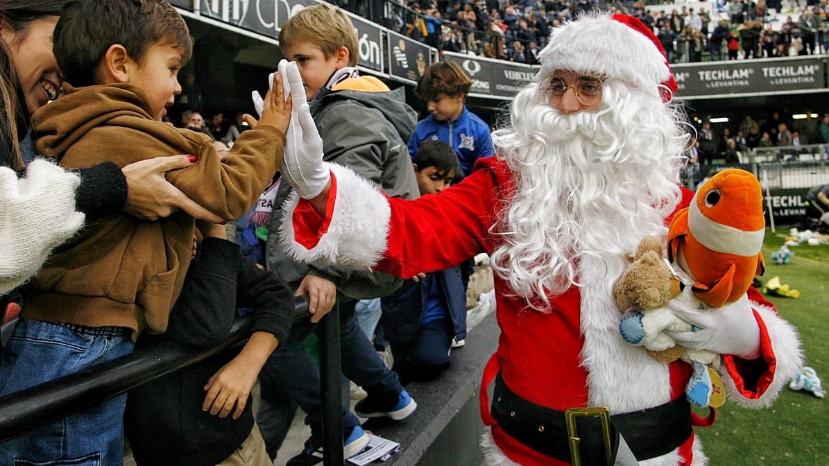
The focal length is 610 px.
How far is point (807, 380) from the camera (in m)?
4.09
